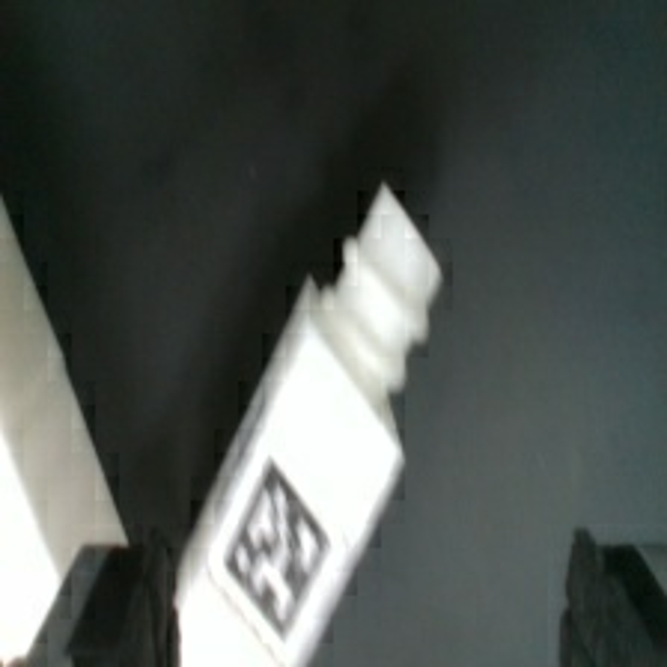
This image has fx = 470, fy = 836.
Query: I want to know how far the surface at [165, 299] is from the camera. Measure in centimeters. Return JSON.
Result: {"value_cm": 13.8}
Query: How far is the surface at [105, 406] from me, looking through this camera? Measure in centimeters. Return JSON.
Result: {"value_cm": 14.1}
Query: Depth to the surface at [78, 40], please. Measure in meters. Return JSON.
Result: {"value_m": 0.128}
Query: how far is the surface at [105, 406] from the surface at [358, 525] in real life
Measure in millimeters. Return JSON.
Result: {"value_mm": 80}
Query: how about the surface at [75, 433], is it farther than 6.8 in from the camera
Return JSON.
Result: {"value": false}
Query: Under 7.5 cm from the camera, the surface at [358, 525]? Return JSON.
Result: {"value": false}
